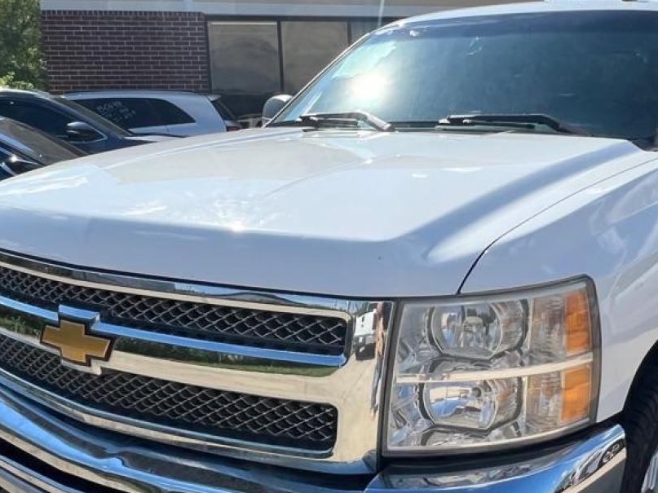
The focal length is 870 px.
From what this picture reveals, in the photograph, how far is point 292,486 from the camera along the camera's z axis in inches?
69.6

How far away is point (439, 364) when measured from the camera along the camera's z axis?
172 centimetres

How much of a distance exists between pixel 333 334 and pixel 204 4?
1259 centimetres

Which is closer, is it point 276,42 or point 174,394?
point 174,394

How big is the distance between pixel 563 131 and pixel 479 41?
767 mm

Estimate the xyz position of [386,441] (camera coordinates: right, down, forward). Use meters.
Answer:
(0.12, 0.40, 1.75)

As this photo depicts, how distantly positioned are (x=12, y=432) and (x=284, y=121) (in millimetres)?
1809

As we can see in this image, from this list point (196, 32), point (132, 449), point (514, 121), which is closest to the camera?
point (132, 449)

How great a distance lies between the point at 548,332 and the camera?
1.74 meters

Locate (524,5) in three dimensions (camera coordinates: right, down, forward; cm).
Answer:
(85, -105, 373)

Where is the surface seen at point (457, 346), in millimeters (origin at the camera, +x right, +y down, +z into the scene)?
(259, 201, 1718)

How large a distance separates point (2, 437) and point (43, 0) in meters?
12.2

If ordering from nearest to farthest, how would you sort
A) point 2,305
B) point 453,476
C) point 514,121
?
point 453,476, point 2,305, point 514,121

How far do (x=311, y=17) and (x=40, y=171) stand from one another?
1148cm

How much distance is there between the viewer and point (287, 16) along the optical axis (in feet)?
45.3

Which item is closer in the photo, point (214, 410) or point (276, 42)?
point (214, 410)

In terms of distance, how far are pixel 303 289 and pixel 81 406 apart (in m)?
0.77

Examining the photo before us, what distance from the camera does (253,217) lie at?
1.94 m

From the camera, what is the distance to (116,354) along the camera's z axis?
2032mm

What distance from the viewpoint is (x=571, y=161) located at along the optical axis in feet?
7.58

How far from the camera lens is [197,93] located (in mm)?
11773

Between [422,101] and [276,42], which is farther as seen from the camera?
[276,42]

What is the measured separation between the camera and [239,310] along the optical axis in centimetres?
184
